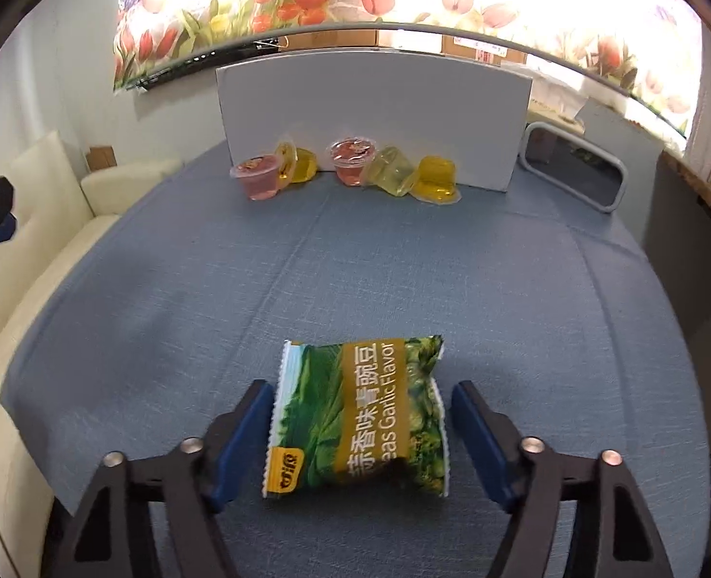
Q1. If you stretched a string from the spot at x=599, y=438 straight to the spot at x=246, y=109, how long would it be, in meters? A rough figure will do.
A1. Approximately 0.36 m

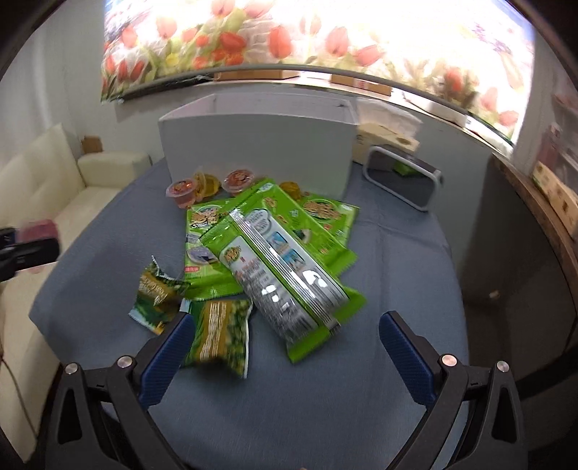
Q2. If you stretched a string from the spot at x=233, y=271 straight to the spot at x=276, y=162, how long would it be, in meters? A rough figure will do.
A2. Approximately 0.17 m

